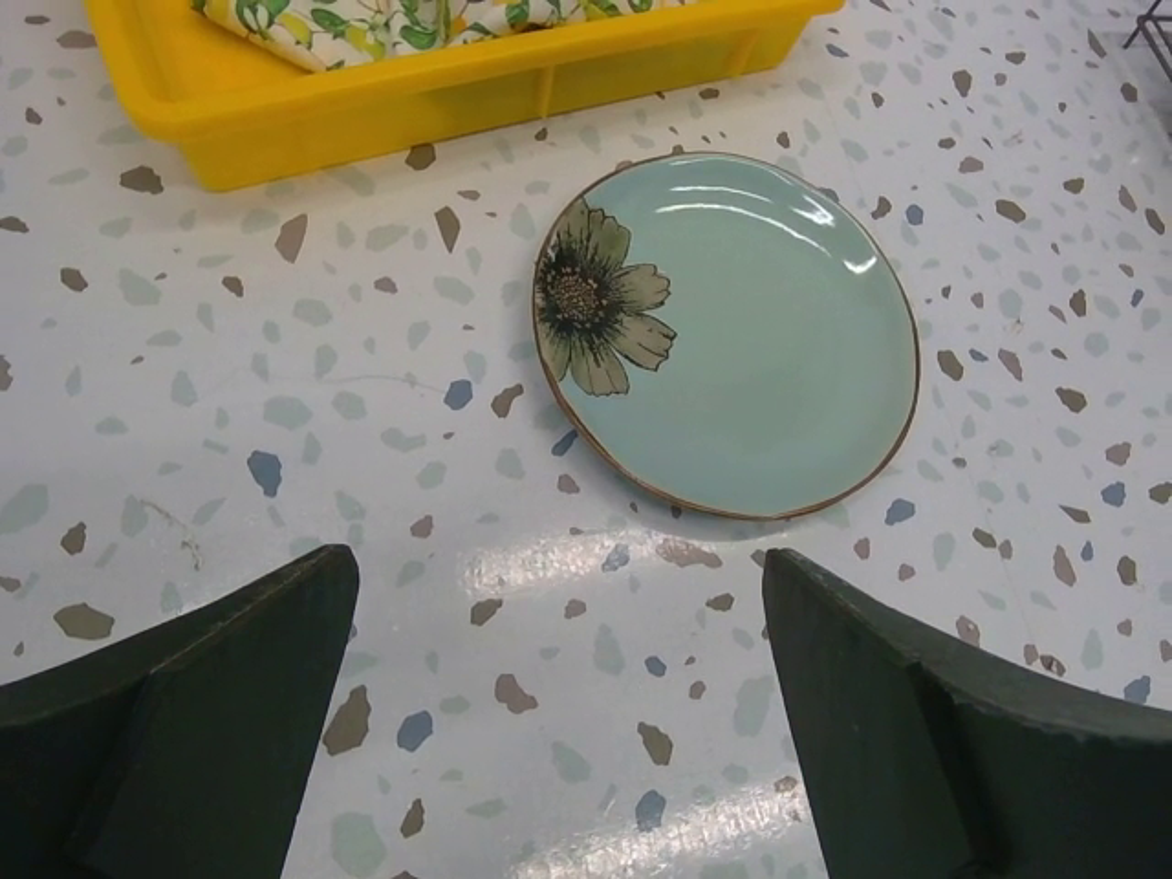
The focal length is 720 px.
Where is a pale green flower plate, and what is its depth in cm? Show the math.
Pixel: (726, 328)
Opposite edges: (651, 161), (801, 513)
Size in the image = sqrt((801 - 651)^2 + (513 - 161)^2) = 383 px
True size ≈ 19.4 cm
Distance from the camera = focal length * true size / size in the image = 720 * 19.4 / 383 = 36.5 cm
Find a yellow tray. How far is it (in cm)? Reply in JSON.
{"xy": [249, 118], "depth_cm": 29.1}
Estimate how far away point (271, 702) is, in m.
0.11
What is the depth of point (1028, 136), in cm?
46.8
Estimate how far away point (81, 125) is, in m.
0.34
